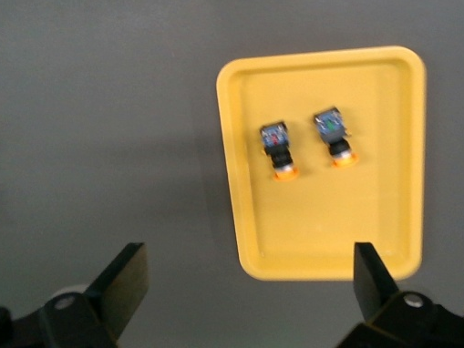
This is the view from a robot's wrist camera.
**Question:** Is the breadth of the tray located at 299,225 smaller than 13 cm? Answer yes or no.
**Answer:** no

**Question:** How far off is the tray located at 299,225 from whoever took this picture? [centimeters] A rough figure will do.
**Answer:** 54 cm

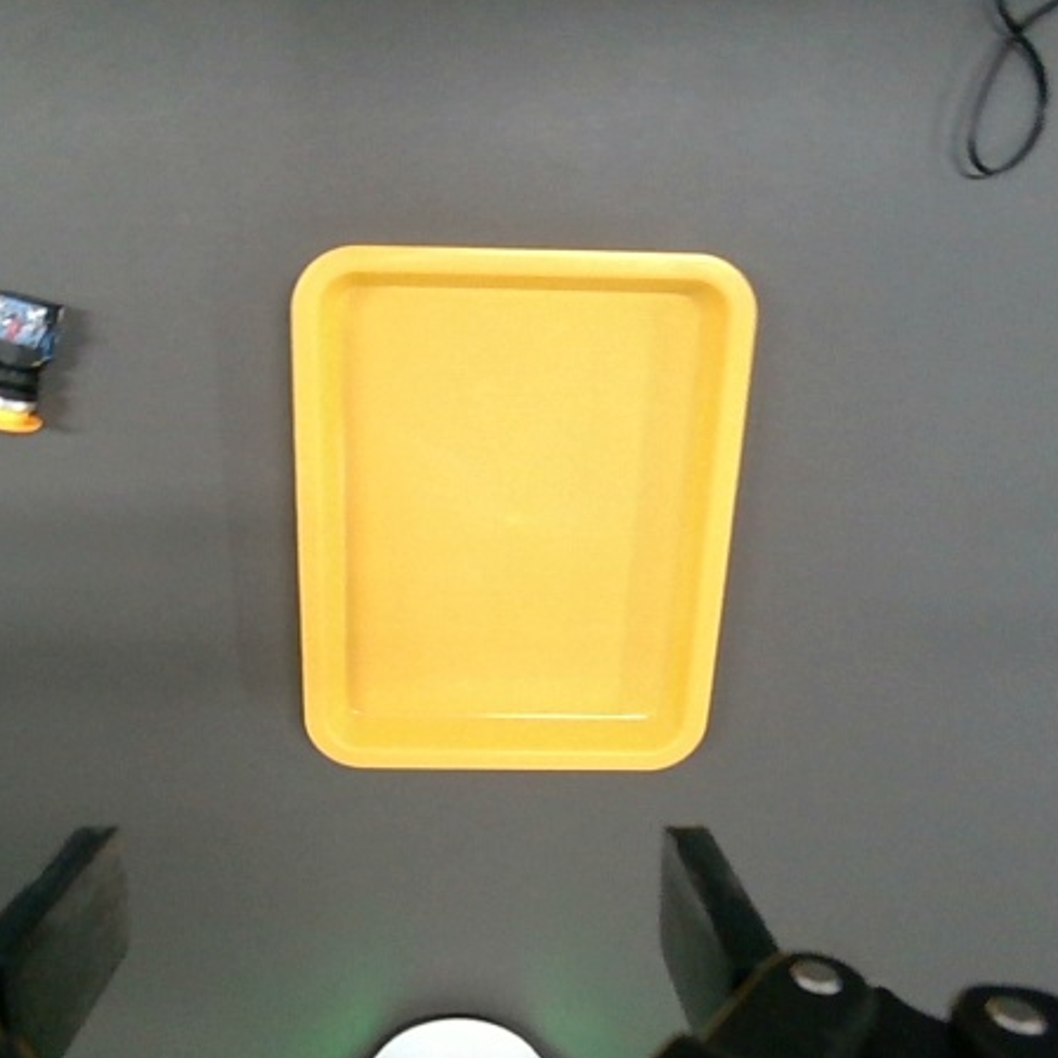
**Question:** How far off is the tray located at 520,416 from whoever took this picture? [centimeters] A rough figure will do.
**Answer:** 57 cm

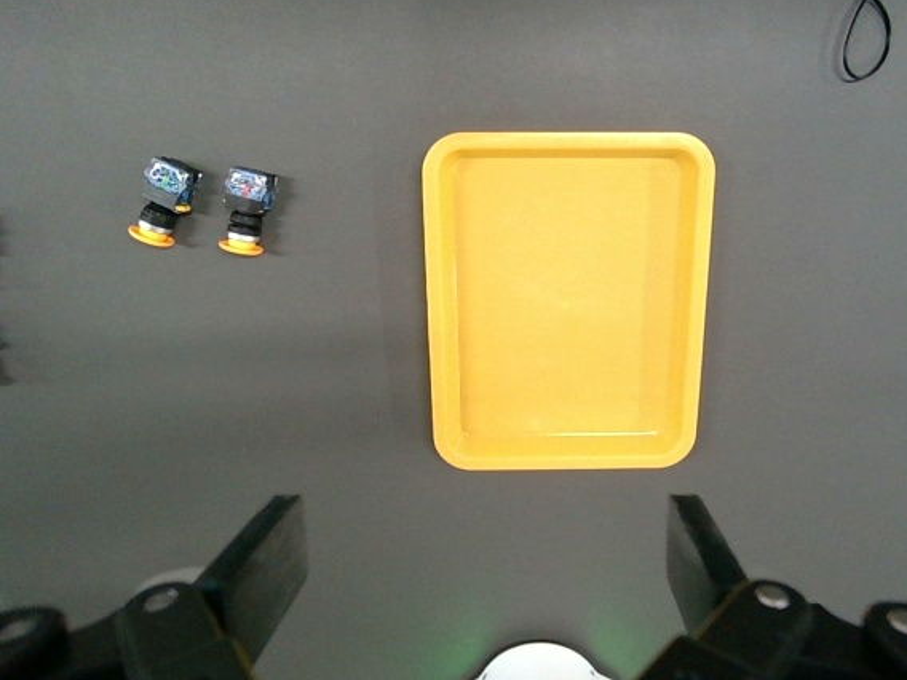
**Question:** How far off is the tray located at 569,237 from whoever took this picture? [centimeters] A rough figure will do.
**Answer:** 60 cm

